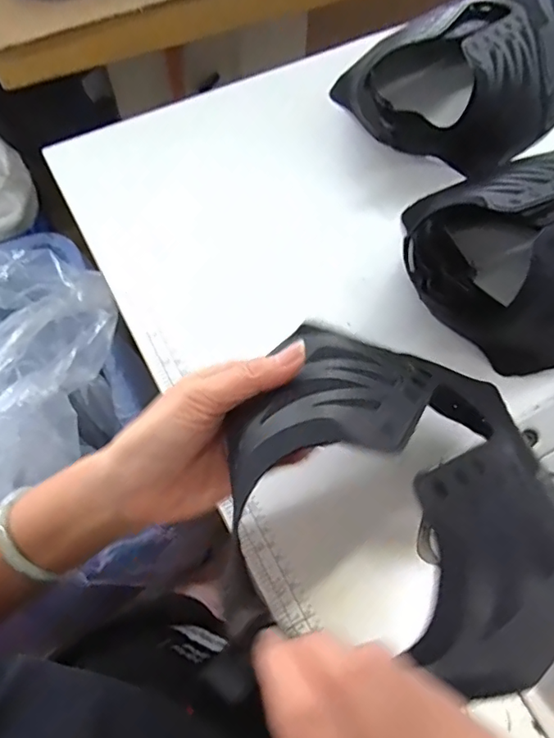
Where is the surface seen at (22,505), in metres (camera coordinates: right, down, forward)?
(-0.148, 0.080, 0.298)

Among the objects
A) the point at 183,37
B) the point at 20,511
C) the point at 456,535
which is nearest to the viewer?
the point at 456,535

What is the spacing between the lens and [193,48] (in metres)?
0.700

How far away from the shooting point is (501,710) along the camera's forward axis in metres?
0.318

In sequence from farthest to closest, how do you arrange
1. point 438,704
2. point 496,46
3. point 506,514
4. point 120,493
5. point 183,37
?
point 183,37
point 496,46
point 120,493
point 506,514
point 438,704

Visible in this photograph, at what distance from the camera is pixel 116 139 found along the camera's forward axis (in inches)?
18.83

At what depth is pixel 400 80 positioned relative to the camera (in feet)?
1.720

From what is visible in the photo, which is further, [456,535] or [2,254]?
[2,254]

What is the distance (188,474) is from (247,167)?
319 mm

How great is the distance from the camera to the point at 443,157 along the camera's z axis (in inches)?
19.28

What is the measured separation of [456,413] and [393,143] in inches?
10.00

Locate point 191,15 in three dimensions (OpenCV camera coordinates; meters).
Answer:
(-0.089, -0.367, 0.570)

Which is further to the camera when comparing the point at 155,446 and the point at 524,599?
the point at 155,446

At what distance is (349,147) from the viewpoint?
1.614 feet

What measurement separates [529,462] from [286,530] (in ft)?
0.532

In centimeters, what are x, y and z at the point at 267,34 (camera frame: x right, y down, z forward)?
(-1.3, -44.2, 72.6)

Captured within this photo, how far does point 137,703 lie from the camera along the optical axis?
25.8 cm

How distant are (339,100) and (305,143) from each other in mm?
71

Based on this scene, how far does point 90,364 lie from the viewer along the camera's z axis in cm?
55.5

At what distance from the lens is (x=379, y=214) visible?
474 mm

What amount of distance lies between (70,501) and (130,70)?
0.681 meters

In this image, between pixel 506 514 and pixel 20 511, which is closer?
pixel 506 514

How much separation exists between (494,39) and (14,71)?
0.457 meters
